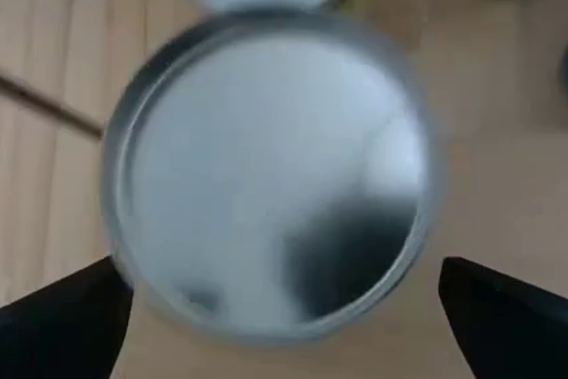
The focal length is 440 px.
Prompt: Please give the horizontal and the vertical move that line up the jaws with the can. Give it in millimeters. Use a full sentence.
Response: The alignment correction needed for the can in the gripper's frame is 8mm to the left and 34mm up.

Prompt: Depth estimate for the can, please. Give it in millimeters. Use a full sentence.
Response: The camera is separated from the can by 78mm.

